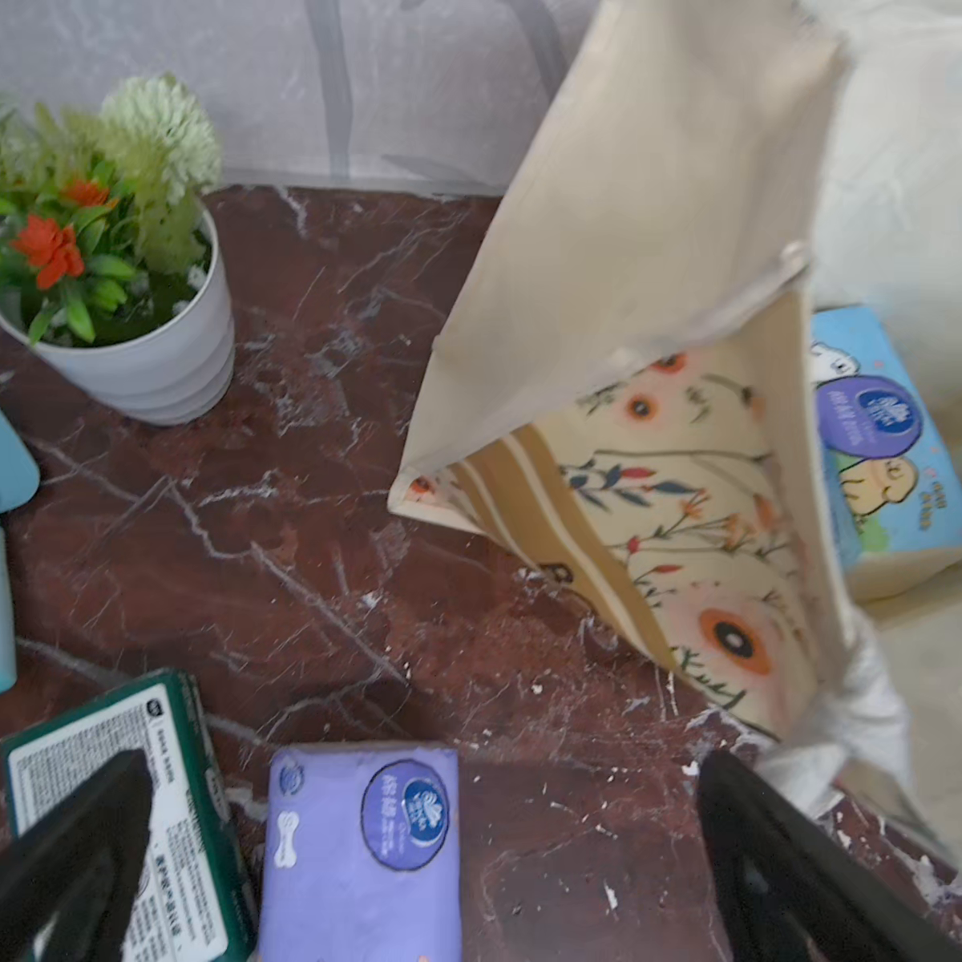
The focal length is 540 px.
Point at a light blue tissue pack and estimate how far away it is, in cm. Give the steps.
Position in the image: (905, 526)
Endpoints: (852, 307), (919, 582)
Apparent size = √((919 − 852)² + (582 − 307)²) = 283 px
Real size ≈ 14.4 cm
Distance = focal length × real size ÷ apparent size = 540 × 14.4 ÷ 283 = 27.5 cm
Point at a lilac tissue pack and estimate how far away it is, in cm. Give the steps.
Position in the image: (360, 893)
Endpoints: (265, 852), (458, 852)
Apparent size = 458 − 265 = 193 px
Real size ≈ 9.5 cm
Distance = focal length × real size ÷ apparent size = 540 × 9.5 ÷ 193 = 26.6 cm
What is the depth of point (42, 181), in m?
0.263
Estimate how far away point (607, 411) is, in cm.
19.4
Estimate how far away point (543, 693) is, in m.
0.355
